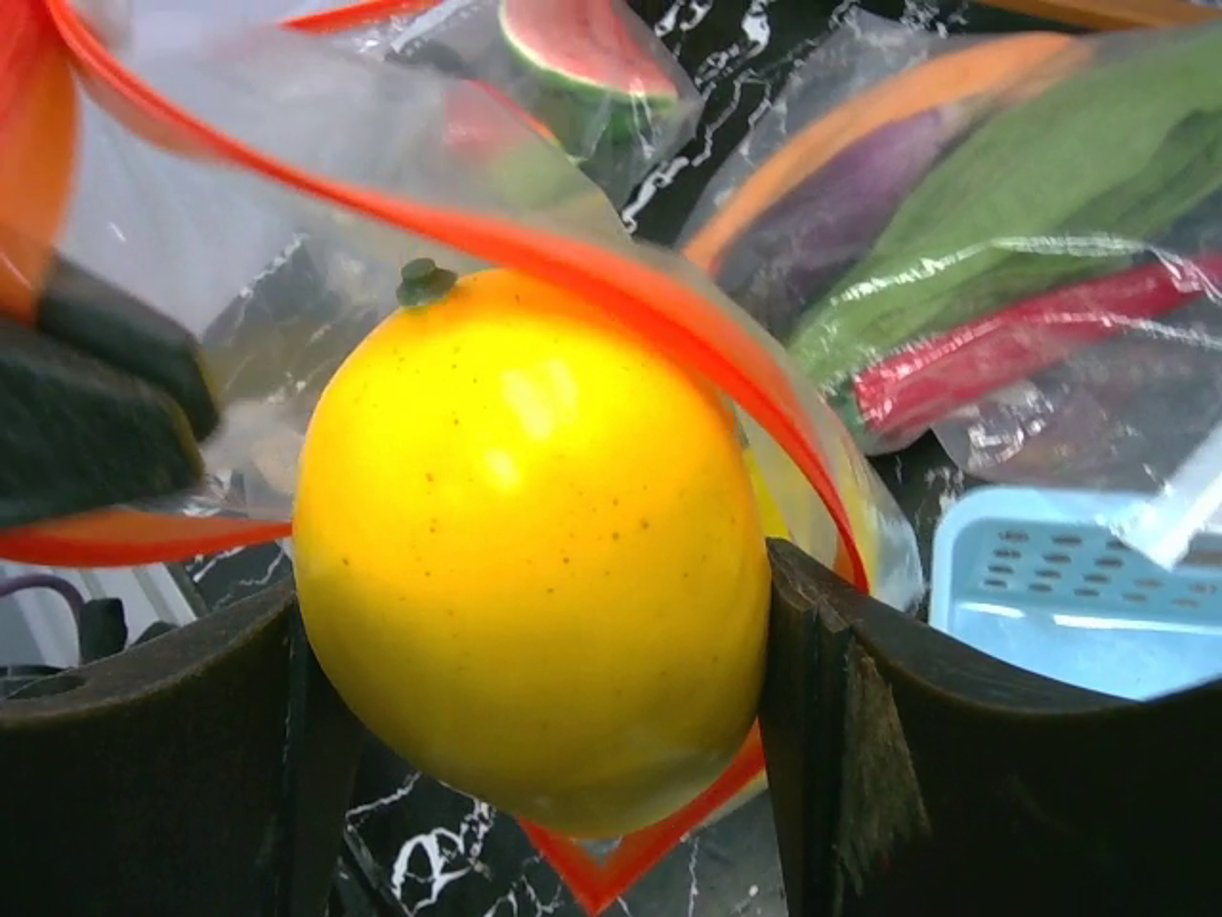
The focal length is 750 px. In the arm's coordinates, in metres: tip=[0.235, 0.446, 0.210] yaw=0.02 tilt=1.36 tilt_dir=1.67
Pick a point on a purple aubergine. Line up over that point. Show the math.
Purple aubergine: pixel (787, 258)
Spot straight below the gripper: (571, 550)
Gap right in the picture ~ 0.046 m
Gap up in the picture ~ 0.163 m
Picture right, in the arm's axes = (cos(yaw), sin(yaw)) = (cos(0.02), sin(0.02)) = (1.000, 0.020)
Picture up, in the arm's axes = (-sin(yaw), cos(yaw)) = (-0.020, 1.000)
Move = gap right * picture right + gap up * picture up = 0.046 * (1.000, 0.020) + 0.163 * (-0.020, 1.000) = (0.043, 0.164) m
New position = tip + move = (0.235, 0.446) + (0.043, 0.164) = (0.278, 0.610) m
Distance to move = sqrt(0.043**2 + 0.164**2) = 0.170 m
Already lined up (within 0.02 m)? 0.170 >= 0.02, so no
